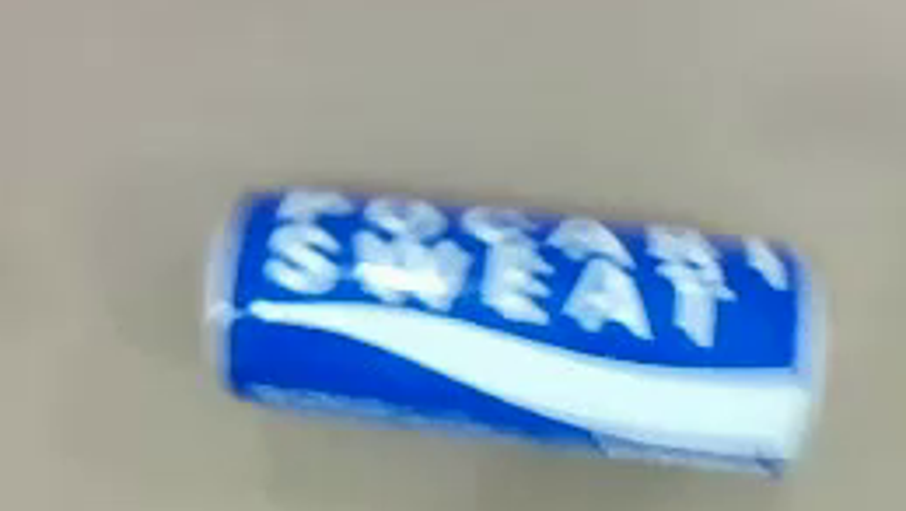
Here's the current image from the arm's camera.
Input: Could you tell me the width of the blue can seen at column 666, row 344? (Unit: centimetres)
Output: 4.9 centimetres
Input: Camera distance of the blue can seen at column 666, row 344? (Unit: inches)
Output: 10.3 inches
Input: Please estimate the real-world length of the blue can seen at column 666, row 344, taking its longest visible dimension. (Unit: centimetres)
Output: 13.1 centimetres
